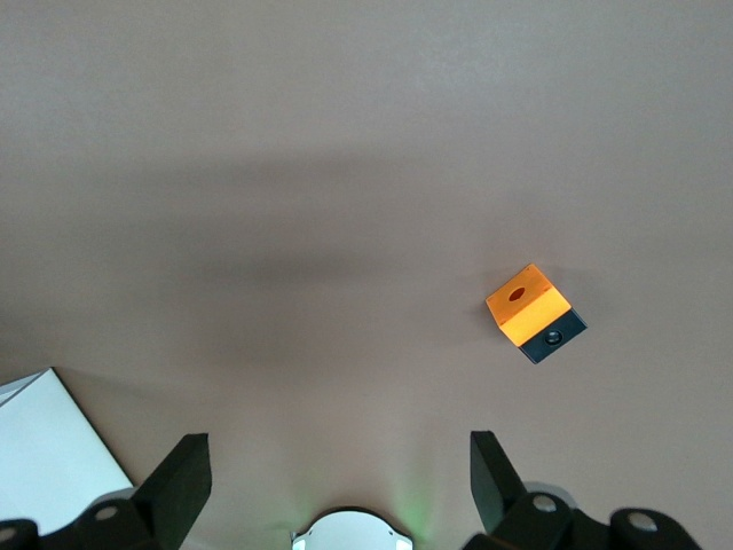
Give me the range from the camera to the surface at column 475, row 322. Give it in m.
Estimated at 0.551m.
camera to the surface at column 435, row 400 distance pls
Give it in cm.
The depth is 59.6cm.
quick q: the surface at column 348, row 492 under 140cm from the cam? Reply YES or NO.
YES
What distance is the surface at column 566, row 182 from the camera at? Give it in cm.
Looks like 48.5cm.
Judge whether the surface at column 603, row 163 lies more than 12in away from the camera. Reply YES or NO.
YES
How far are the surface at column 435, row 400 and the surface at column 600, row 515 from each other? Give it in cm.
I'd say 32.9cm.
